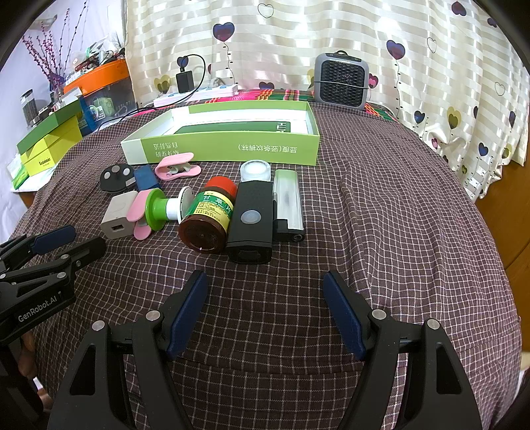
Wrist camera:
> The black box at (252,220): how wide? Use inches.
Just about 1.0 in.
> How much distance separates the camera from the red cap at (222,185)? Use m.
Roughly 0.147 m from the viewpoint.
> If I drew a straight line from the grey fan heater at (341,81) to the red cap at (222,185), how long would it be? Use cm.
Looks like 37.2 cm.
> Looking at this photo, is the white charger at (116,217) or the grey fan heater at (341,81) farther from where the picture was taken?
The grey fan heater is farther.
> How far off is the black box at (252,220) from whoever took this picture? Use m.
It's roughly 0.126 m from the lens.
